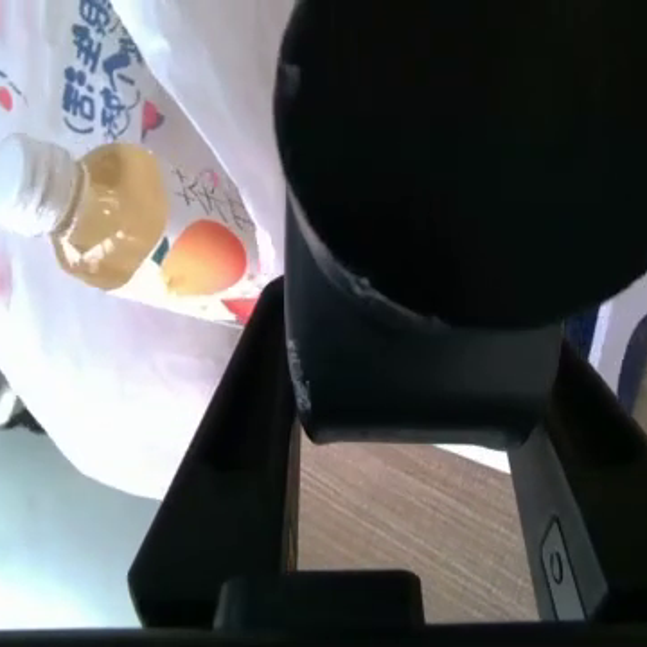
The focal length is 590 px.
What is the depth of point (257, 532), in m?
0.07
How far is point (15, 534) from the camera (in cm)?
193.0
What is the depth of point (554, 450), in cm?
8.4
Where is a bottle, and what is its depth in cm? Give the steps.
Pixel: (150, 230)
Edge pixels: (102, 290), (148, 151)
Size in the image = sqrt((148 - 102)^2 + (290 - 151)^2) = 146 px
Physical size: about 6.4 cm
Distance = focal length * physical size / size in the image = 590 * 6.4 / 146 = 25.9 cm
